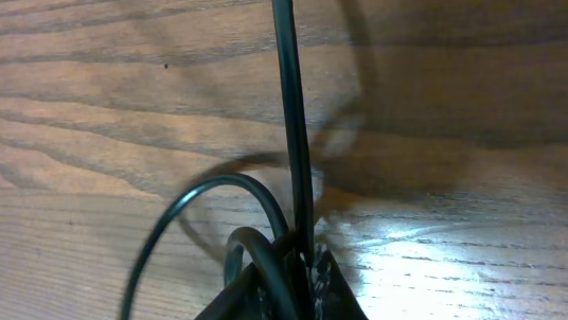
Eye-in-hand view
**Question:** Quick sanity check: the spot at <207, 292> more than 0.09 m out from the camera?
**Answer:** yes

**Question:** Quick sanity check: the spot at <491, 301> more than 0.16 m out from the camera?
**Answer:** no

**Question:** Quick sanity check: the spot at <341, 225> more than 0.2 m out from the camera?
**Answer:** no

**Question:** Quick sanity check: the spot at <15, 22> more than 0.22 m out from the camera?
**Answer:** no

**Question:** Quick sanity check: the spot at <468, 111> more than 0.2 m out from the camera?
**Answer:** no

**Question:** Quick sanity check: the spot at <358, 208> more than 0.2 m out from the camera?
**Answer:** no

